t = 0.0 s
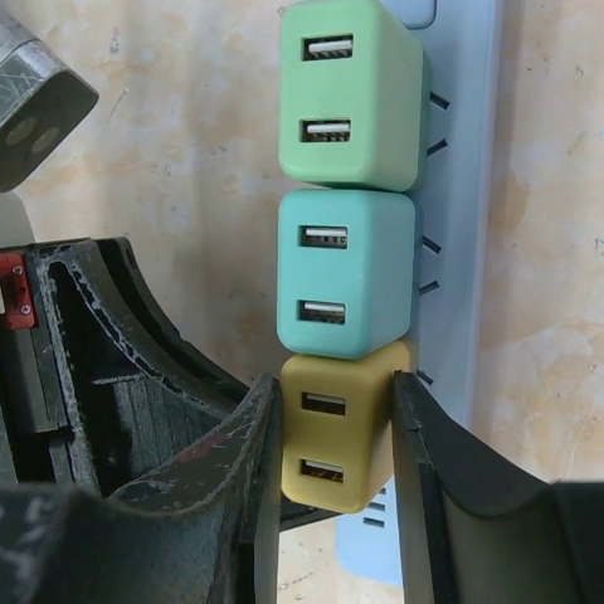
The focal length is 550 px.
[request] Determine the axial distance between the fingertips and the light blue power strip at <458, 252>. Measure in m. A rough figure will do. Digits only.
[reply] 0.04
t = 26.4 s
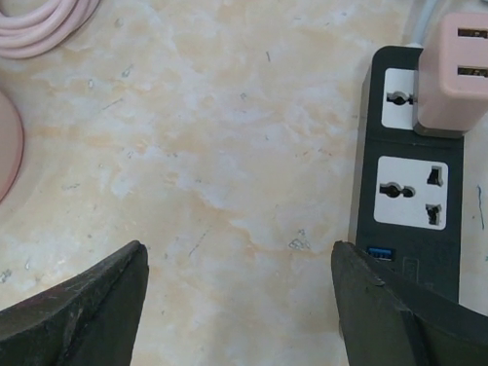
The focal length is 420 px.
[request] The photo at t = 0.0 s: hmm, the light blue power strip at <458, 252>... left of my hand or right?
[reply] right
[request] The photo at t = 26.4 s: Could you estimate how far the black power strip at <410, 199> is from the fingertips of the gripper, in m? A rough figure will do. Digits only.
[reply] 0.10
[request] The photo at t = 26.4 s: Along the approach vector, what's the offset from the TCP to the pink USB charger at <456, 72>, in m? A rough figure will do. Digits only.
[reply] 0.07
